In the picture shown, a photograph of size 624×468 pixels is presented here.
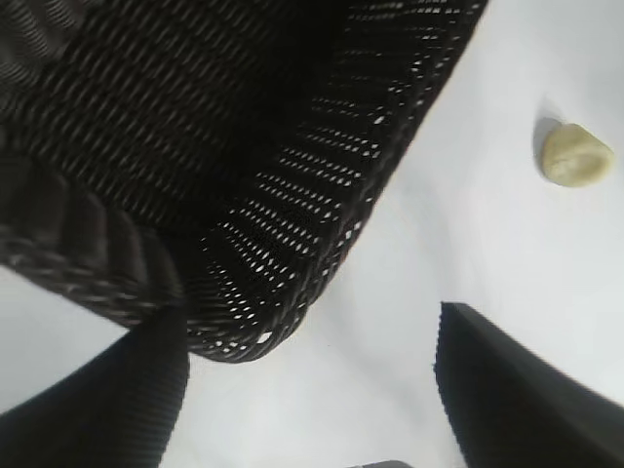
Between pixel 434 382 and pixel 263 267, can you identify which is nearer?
pixel 263 267

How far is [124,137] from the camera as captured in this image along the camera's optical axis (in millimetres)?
294

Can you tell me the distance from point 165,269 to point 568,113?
0.431 m

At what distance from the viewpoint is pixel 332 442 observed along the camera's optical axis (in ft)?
1.404

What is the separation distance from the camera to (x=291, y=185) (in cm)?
31.3

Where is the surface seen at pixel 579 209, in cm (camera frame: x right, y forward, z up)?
(28.0, 54.3, 1.3)

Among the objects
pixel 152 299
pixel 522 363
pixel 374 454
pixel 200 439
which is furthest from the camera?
pixel 374 454

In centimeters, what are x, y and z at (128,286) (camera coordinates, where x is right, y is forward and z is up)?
(-8.3, 22.2, -2.9)

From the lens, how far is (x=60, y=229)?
0.225 metres

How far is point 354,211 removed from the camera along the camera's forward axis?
272 mm

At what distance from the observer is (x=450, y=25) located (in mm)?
302

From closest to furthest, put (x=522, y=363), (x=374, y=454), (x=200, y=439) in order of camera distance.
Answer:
(x=522, y=363) < (x=200, y=439) < (x=374, y=454)

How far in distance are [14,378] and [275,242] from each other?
17.8 cm

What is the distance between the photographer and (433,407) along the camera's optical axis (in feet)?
1.578

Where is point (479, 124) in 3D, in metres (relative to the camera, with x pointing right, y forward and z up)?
(0.144, 0.452, 0.087)

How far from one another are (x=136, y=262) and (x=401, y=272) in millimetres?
246

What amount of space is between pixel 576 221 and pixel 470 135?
0.614ft

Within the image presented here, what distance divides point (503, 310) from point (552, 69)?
0.240 m

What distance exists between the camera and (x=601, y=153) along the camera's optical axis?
1.541 ft

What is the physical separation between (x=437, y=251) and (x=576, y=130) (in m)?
0.183

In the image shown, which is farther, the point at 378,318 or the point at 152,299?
the point at 378,318

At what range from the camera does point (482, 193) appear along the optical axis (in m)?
0.468

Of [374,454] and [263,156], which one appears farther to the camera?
[374,454]
